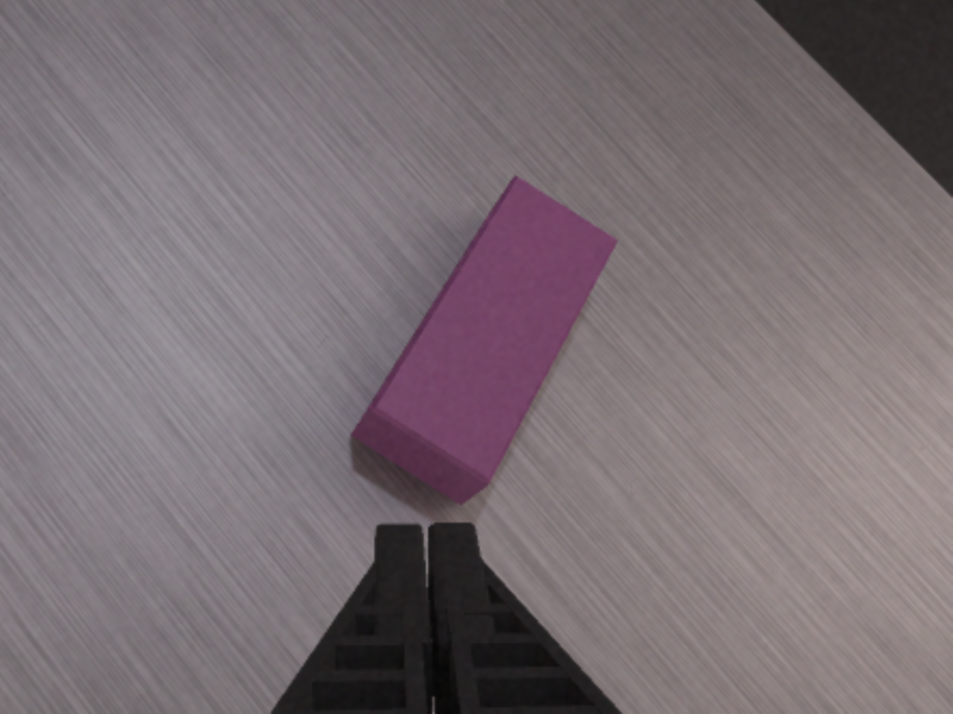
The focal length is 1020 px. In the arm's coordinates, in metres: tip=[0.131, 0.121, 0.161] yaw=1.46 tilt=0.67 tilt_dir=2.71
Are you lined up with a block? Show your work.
Block: pixel (487, 343)
Going straight down, the gripper lands at: (304, 651)
Gap right in the image ≈ 0.040 m
Gap up in the image ≈ 0.071 m
Image right, in the arm's axes = (cos(yaw), sin(yaw)) = (cos(1.46), sin(1.46)) = (0.111, 0.994)
Image up, in the arm's axes = (-sin(yaw), cos(yaw)) = (-0.994, 0.111)
Move = gap right × image right + gap up × image up = 0.040 × (0.111, 0.994) + 0.071 × (-0.994, 0.111) = (-0.066, 0.048) m
New position = tip + move = (0.131, 0.121) + (-0.066, 0.048) = (0.065, 0.169) m
Distance to move = √((-0.066)² + 0.048²) = 0.082 m
Lined up (within 0.02 m)? 0.082 ≥ 0.02, so no
